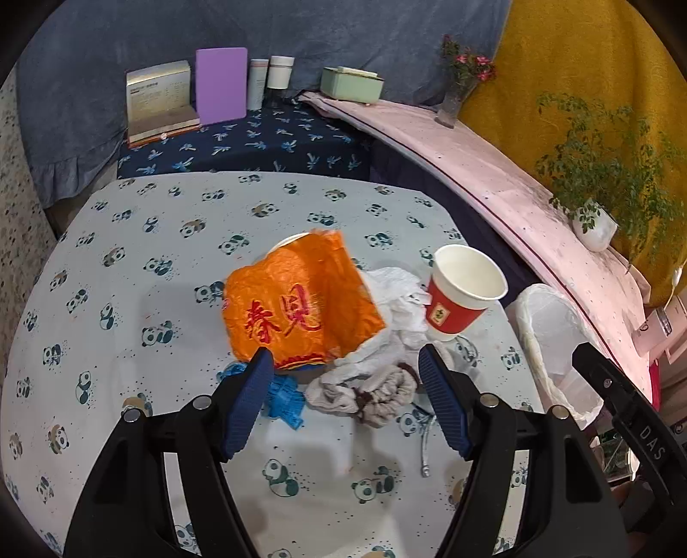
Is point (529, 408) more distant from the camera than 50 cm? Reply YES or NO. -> NO
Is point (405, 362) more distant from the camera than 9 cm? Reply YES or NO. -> YES
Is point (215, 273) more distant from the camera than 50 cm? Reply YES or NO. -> NO
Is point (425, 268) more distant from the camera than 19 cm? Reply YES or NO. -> YES
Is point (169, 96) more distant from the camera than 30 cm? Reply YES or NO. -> YES
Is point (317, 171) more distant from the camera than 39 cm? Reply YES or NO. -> YES
